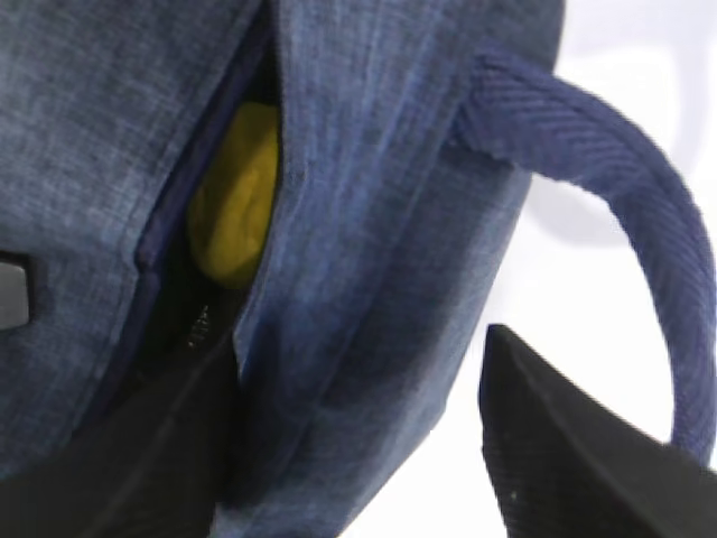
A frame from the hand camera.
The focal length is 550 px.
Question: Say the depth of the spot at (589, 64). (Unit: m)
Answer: 0.238

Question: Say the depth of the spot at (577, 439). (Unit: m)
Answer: 0.076

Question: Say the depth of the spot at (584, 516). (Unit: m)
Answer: 0.069

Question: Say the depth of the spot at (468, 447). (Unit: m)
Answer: 0.267

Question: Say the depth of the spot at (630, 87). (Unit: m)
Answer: 0.232

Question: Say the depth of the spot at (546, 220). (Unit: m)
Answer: 0.247

